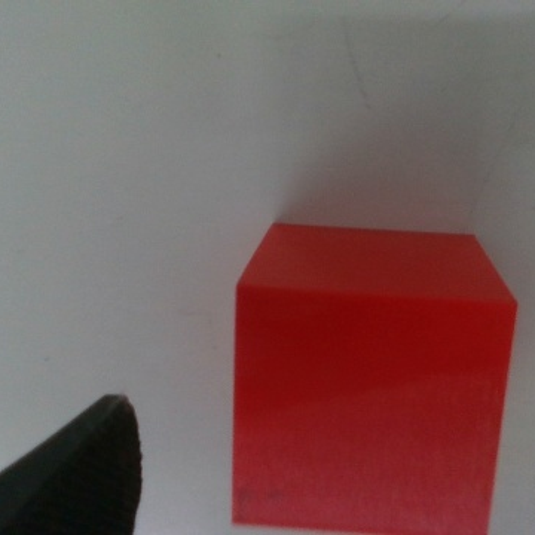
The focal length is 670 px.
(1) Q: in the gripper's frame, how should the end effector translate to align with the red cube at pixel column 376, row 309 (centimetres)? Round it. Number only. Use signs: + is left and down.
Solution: (-1, -2)
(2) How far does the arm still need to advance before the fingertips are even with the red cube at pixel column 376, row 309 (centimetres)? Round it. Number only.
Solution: 1
